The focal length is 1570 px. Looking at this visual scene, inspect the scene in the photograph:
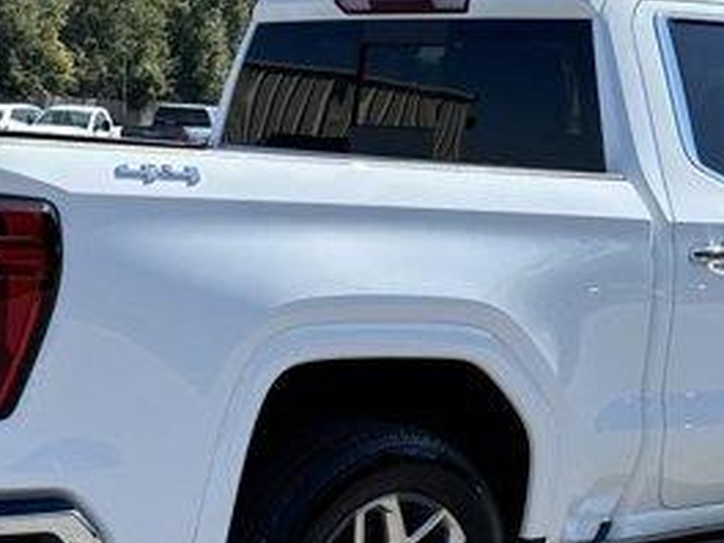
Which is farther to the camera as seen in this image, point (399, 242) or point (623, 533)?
point (623, 533)

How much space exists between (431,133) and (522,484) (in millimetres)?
1189

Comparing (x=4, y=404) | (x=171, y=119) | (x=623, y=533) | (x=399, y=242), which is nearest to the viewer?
(x=4, y=404)

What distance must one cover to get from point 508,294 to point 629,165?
2.12 feet

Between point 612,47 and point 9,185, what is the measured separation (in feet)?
6.38

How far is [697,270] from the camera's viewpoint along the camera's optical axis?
4.27m

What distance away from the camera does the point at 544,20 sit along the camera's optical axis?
449 cm

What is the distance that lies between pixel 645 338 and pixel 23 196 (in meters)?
1.82

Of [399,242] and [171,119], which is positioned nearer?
[399,242]

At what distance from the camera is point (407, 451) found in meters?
3.72

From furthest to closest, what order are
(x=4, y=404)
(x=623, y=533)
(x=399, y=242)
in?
(x=623, y=533) > (x=399, y=242) > (x=4, y=404)

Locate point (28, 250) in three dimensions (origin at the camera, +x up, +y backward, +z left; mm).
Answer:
(39, -3071, 649)

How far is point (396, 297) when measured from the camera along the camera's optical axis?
11.9ft

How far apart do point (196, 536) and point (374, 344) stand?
0.61 metres

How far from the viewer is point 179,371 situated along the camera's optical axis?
10.8 ft

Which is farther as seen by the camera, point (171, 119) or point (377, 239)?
point (171, 119)

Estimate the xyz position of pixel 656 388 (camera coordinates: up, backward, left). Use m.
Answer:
(-0.31, -4.21, -0.80)

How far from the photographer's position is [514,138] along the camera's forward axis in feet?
14.7

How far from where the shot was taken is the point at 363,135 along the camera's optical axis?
494 centimetres

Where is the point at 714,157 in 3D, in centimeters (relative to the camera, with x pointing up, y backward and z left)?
(32, -449, -100)

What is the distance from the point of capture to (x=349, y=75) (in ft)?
16.5

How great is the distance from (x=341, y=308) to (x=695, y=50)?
1.63 meters

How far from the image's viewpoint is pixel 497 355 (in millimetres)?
3834
